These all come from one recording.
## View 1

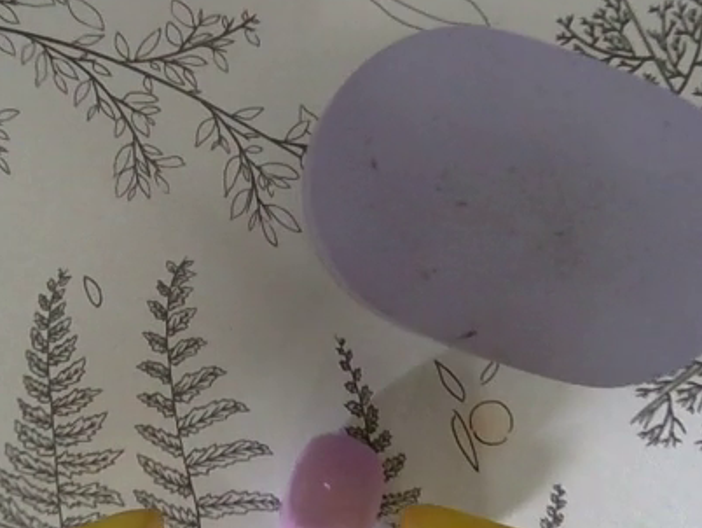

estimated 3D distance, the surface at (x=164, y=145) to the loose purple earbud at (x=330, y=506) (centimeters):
6
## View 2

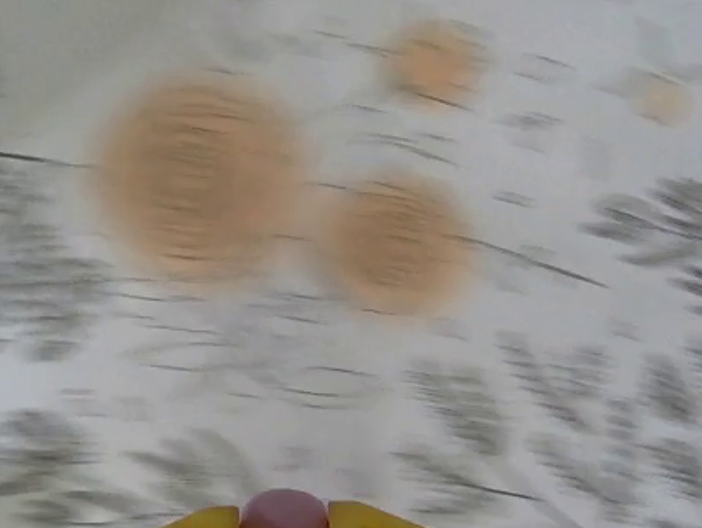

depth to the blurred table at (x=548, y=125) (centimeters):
15
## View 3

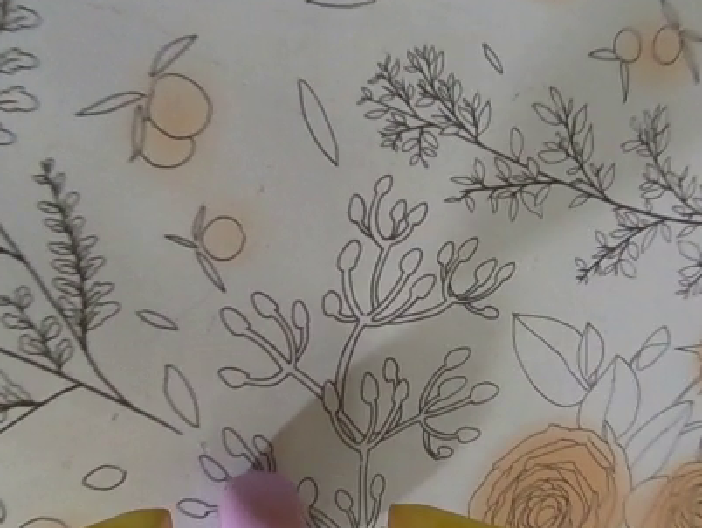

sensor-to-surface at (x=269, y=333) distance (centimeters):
11
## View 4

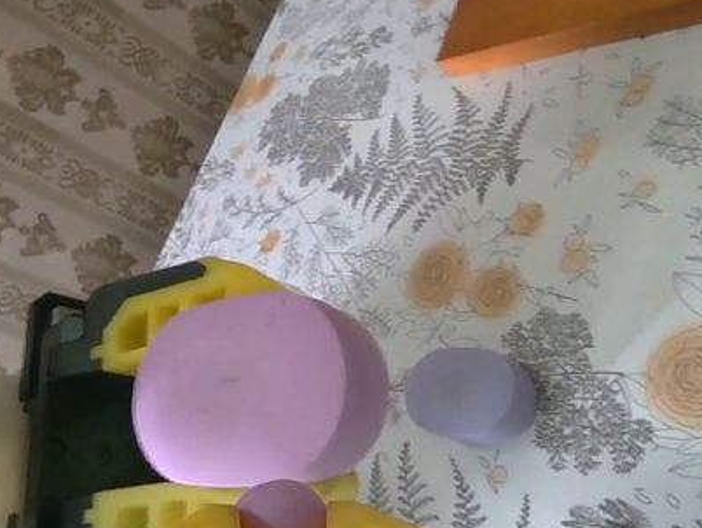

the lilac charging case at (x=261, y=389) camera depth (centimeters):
14
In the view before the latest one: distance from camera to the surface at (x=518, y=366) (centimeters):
13
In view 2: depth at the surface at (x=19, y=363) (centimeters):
13
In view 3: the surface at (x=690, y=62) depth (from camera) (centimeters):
13
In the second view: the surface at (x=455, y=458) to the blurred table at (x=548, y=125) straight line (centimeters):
7
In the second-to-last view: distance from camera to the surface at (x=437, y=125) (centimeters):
11
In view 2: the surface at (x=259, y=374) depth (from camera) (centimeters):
14
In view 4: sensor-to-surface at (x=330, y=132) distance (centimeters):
52
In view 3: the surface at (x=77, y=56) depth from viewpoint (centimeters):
9
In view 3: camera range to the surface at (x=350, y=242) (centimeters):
11
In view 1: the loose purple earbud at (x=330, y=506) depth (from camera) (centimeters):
10
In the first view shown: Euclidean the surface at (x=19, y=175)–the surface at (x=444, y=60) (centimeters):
7
